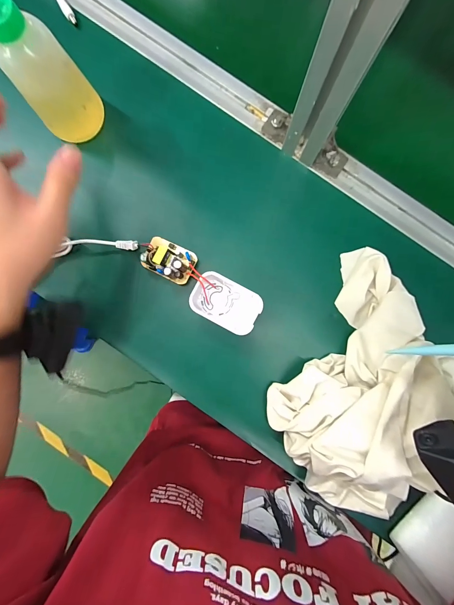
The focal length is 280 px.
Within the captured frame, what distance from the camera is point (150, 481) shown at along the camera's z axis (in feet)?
0.976

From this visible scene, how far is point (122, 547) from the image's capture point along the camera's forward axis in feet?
0.726

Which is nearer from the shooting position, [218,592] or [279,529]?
[218,592]

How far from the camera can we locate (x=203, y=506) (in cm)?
29.1

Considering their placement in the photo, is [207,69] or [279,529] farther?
[207,69]

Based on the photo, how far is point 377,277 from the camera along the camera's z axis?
305mm

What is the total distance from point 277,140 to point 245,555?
0.414 m

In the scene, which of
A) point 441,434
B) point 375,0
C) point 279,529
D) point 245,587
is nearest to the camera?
point 375,0

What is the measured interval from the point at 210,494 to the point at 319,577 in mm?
124

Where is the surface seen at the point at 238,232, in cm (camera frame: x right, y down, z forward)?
(1.5, -8.8, 34.9)

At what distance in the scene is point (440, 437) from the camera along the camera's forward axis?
0.190m

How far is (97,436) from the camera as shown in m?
1.042

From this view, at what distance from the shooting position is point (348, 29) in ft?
0.585

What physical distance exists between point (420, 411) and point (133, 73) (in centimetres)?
47.7

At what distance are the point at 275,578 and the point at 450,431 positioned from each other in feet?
0.584

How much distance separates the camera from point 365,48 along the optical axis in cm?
18.2

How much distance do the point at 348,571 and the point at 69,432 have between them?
118.2 cm

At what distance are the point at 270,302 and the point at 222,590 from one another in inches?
10.42

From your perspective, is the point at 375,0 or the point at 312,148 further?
the point at 312,148

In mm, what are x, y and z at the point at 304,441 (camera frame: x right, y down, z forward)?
(78, 140, 277)

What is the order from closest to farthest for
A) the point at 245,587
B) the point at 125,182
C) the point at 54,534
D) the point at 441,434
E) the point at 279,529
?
the point at 441,434 < the point at 245,587 < the point at 54,534 < the point at 279,529 < the point at 125,182

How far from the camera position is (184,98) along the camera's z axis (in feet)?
1.076

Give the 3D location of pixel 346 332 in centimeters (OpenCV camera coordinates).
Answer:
(13.5, 3.3, 31.2)
